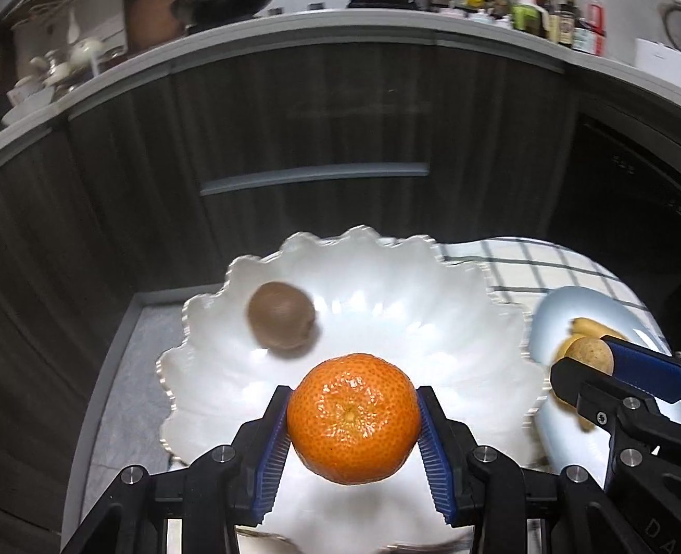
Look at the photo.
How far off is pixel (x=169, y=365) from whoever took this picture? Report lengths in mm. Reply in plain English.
The depth of pixel (x=169, y=365) is 209 millimeters.
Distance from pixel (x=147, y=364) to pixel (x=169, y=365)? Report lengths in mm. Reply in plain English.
distance from pixel (x=169, y=365) to pixel (x=147, y=364) is roughly 851 millimeters
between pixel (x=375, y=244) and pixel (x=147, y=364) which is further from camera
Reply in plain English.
Measured from the camera, the farther of pixel (x=375, y=244) and pixel (x=147, y=364) is pixel (x=147, y=364).
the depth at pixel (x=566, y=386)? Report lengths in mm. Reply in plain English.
The estimated depth of pixel (x=566, y=386) from the camera is 103 millimeters.
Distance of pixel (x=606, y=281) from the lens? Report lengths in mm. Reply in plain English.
The camera sees pixel (x=606, y=281) at a depth of 345 millimeters.
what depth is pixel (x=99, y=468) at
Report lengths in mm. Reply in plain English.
Relative to the camera, pixel (x=99, y=468) sits at a depth of 591 millimeters.
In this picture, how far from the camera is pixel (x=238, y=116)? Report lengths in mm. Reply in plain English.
The image puts pixel (x=238, y=116) at a depth of 662 millimeters.
